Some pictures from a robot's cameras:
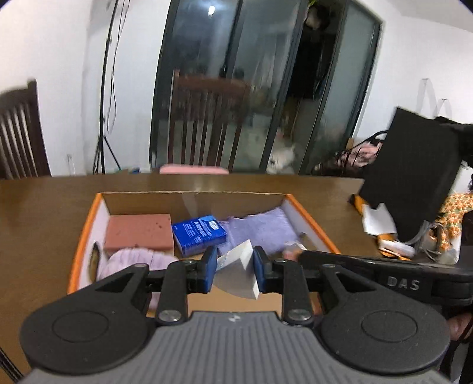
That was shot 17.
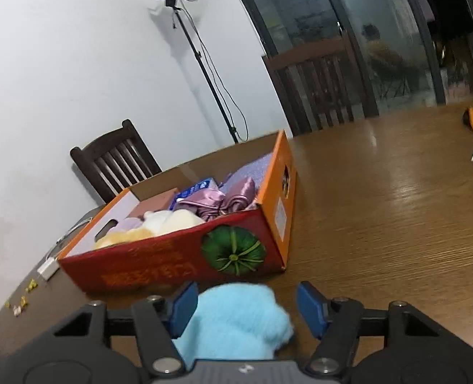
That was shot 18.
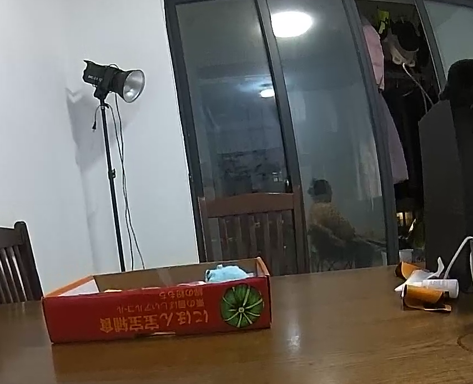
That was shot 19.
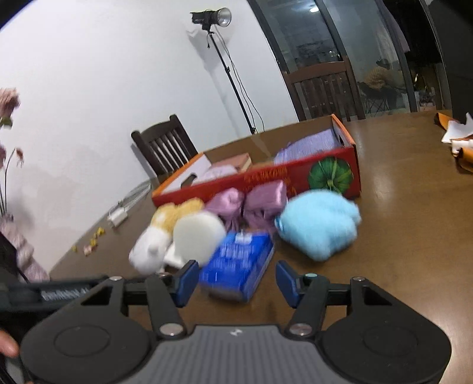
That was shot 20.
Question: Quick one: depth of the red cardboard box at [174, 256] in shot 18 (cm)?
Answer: Approximately 24.1 centimetres.

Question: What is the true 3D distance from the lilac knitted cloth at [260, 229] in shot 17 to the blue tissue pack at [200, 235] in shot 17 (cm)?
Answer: About 9.9 centimetres, straight-line.

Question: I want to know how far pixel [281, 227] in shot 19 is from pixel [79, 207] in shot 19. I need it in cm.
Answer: ~111.8 centimetres

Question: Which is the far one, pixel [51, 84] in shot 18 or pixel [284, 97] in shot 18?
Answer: That would be pixel [284, 97] in shot 18.

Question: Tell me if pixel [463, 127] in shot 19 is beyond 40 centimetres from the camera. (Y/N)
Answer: Y

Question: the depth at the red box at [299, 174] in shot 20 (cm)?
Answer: About 25.3 centimetres.

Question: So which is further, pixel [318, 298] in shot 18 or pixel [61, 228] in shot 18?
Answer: Pixel [61, 228] in shot 18.

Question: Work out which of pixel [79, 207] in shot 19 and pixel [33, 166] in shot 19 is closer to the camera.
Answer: Looks like pixel [33, 166] in shot 19.

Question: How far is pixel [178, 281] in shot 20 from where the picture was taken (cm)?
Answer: That's 10.0 centimetres.

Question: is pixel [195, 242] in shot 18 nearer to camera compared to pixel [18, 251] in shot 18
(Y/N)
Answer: Y

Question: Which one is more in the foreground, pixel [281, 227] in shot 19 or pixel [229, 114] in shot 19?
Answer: It's pixel [281, 227] in shot 19.

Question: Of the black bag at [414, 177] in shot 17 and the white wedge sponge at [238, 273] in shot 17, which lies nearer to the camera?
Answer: Looks like the white wedge sponge.

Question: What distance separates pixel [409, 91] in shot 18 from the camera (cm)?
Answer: Approximately 156.7 centimetres.

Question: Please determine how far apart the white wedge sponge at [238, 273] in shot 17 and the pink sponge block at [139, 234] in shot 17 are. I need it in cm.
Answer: My estimate is 20.4 centimetres.

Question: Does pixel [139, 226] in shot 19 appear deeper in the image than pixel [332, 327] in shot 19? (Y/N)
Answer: Y

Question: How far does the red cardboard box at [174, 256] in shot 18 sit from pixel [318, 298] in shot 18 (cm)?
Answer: I get 16.7 centimetres.

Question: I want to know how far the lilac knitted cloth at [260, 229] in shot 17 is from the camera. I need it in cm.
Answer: The lilac knitted cloth at [260, 229] in shot 17 sits about 35.2 centimetres away.

